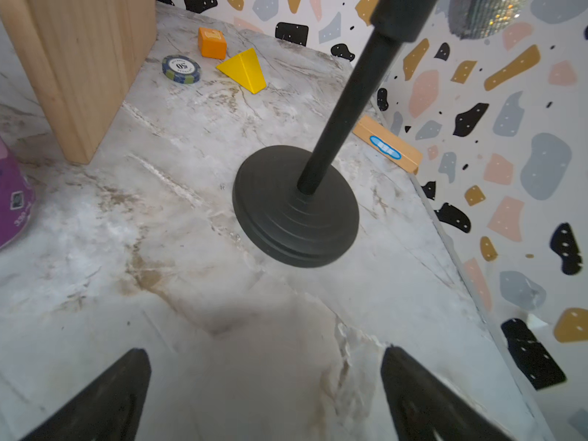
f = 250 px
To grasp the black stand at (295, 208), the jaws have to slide right.
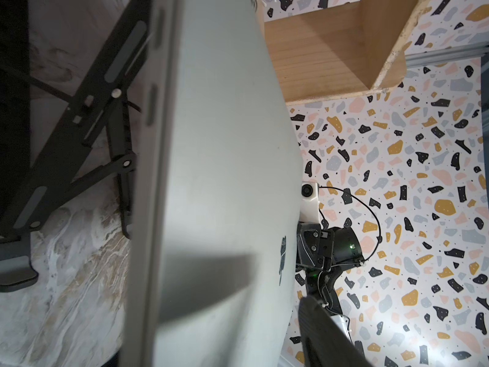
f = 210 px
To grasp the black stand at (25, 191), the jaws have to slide left.
